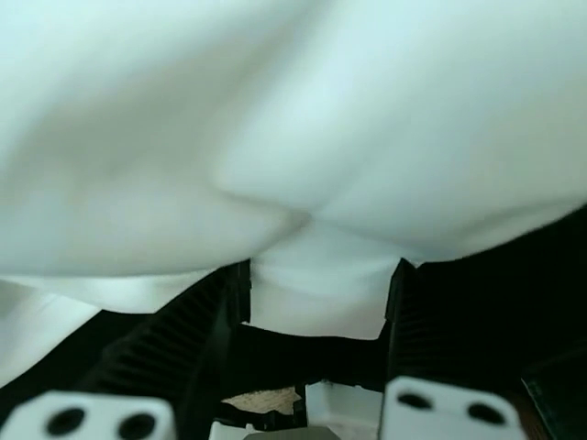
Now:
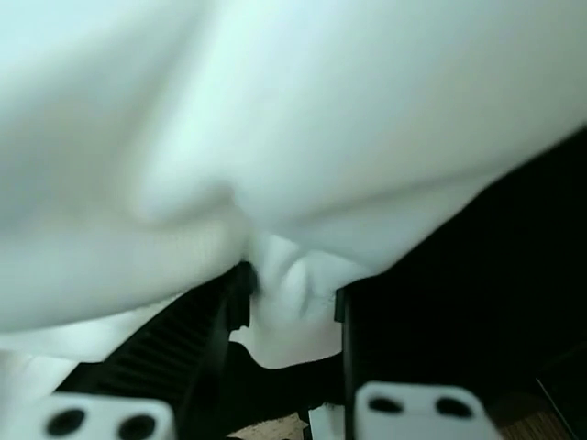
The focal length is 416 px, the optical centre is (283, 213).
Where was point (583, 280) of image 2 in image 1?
[569, 301]
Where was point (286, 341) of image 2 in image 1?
[286, 324]
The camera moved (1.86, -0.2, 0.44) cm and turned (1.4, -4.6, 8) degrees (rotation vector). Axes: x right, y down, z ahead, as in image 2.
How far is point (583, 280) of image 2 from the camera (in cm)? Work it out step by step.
Same point in image 1: (569, 301)
Lens distortion: small
Corrected for the turn = (569, 301) rotated by (-1.4, 4.6, -8) degrees = (634, 272)
Parallax in x = 634 - 583 = 51 px
Pixels from centre = 634 - 283 = 351 px
Depth = (focal length · move right - pixels from centre · move ahead) / parallax = (416 · 1.86 - 351 · 0.44) / 51 = (773.76 - 154.44) / 51 = 619.32 / 51 = 12.1 cm
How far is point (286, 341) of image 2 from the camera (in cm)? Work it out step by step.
Same point in image 1: (286, 324)
Lens distortion: small
Corrected for the turn = (286, 324) rotated by (-1.4, 4.6, -8) degrees = (336, 332)
Parallax in x = 336 - 286 = 50 px
Pixels from centre = 336 - 283 = 53 px
Depth = (focal length · move right - pixels from centre · move ahead) / parallax = (416 · 1.86 - 53 · 0.44) / 50 = (773.76 - 23.32) / 50 = 750.44 / 50 = 15.0 cm
